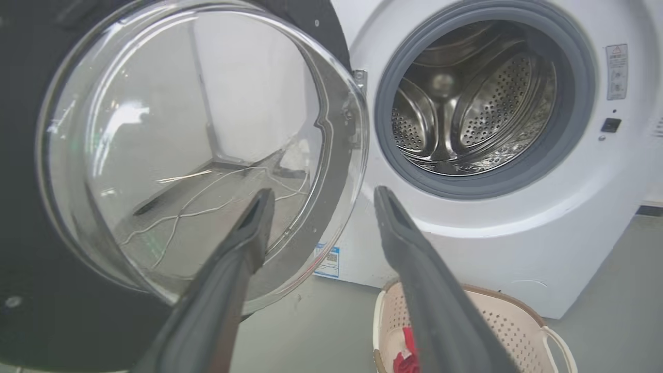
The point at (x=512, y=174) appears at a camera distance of 18.7 in.
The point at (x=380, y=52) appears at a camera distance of 16.9 in.
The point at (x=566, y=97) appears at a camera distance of 15.7 in.
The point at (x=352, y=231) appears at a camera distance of 23.3 in.
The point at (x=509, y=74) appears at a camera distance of 26.9 in.
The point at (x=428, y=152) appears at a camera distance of 33.9 in.
